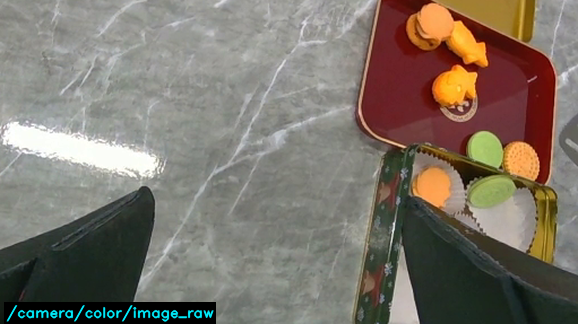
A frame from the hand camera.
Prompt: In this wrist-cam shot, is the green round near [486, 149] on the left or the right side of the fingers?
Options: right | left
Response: right

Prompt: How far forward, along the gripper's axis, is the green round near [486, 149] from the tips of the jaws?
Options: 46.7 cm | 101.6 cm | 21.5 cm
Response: 21.5 cm

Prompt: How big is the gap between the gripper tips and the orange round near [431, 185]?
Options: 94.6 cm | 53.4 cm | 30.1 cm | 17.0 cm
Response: 30.1 cm

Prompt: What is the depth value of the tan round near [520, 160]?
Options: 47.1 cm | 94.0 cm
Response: 47.1 cm

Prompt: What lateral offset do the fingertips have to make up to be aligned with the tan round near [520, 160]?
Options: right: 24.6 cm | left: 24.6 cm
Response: right: 24.6 cm

